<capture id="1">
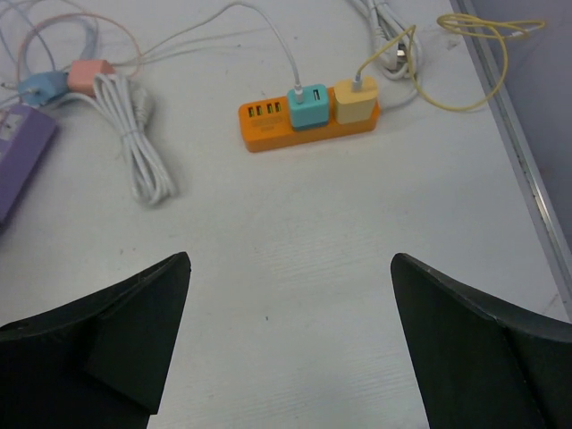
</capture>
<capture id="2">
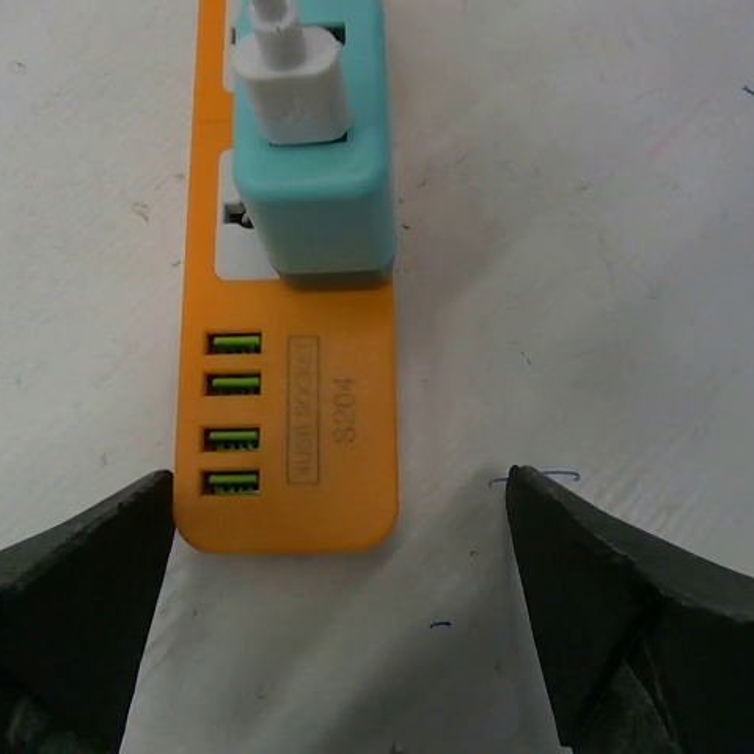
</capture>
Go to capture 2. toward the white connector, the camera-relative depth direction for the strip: closer
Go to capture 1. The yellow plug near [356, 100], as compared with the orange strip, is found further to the right in the image.
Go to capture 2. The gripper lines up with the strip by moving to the left.
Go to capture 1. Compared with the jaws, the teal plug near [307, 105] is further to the right in the image.
